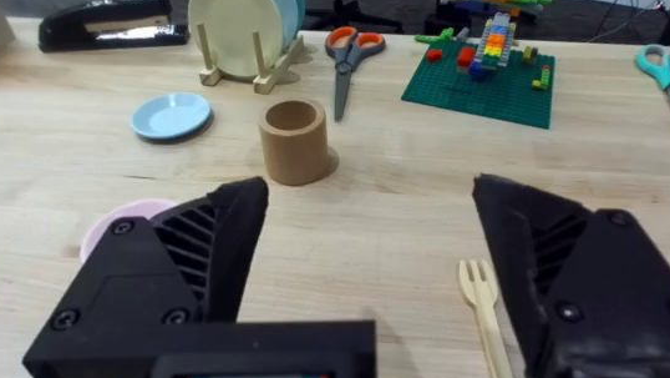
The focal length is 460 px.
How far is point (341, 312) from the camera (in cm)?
31.3
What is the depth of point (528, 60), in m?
0.567
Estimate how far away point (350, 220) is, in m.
0.376
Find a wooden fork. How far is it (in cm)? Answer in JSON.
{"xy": [480, 302], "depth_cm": 31.4}
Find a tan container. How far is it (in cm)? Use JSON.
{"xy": [294, 140], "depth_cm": 37.5}
